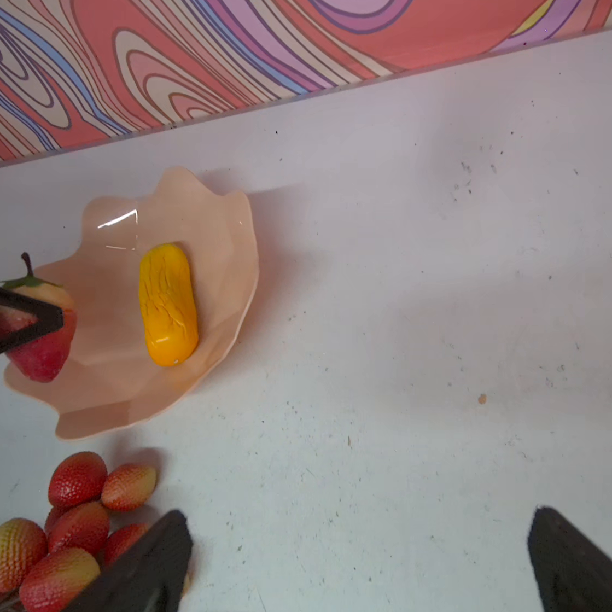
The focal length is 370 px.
Of the fruit bowl seen at (110, 390) and the red-yellow strawberry-shaped fruit seen at (12, 549), the object closer to the gripper's fingertips is the red-yellow strawberry-shaped fruit.
In the image, the yellow gourd-shaped fruit seen at (165, 285) is, relative to the red-yellow strawberry-shaped fruit seen at (12, 549), on the right.
The way the red-yellow strawberry-shaped fruit seen at (12, 549) must go, vertically in the frame, to land at the yellow gourd-shaped fruit seen at (165, 285) is up.
